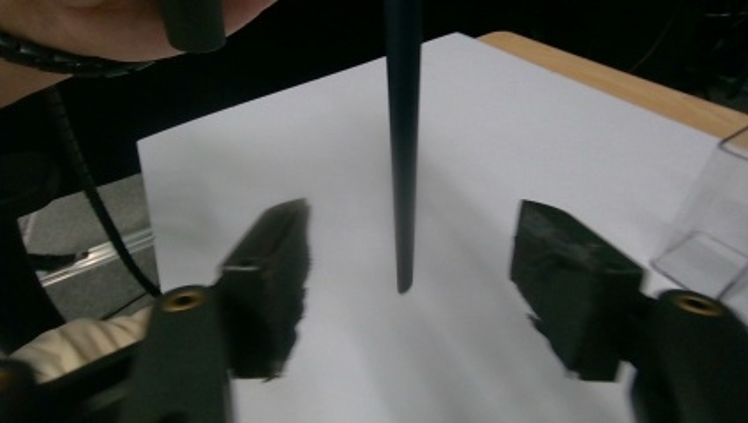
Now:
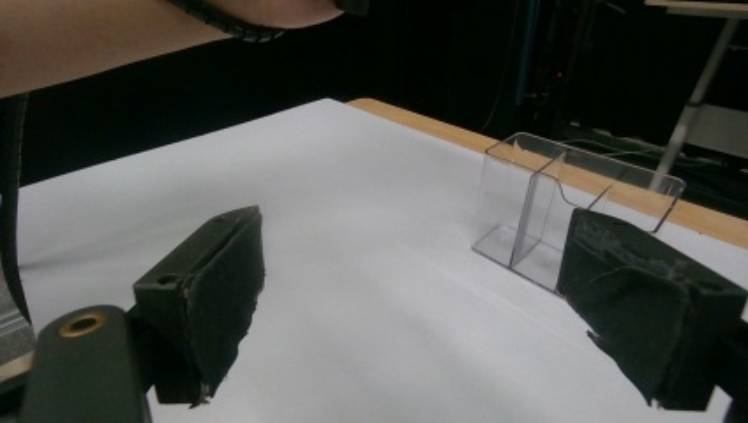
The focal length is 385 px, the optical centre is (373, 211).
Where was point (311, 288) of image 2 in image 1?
[436, 290]
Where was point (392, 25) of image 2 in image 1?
out of view
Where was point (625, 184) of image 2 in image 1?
out of view
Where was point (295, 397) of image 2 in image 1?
out of view
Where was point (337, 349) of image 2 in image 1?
[467, 382]
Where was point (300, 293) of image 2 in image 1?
[423, 295]
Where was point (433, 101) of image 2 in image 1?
[576, 28]
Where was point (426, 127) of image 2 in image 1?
[582, 75]
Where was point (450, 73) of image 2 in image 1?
out of view
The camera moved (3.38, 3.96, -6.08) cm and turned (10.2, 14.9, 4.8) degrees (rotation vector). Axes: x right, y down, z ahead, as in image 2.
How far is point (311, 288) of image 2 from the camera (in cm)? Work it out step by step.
In image 1: (436, 290)
Lens distortion: small
Without the rotation = (436, 290) rotated by (-10.2, -14.9, -4.8) degrees = (345, 362)
Shift in y = 362 - 288 = 74 px
Pixels from centre = 362 - 211 = 151 px
Depth = (focal length * move down - pixels from centre * move ahead) / shift = (385 * 3.96 - 151 * (-6.08)) / 74 = (1524.6 - (-918.08)) / 74 = 2442.68 / 74 = 33.0 cm
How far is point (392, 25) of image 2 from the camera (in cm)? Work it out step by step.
In image 1: out of view, so can't triangulate
Depth by eye: about 153.3 cm
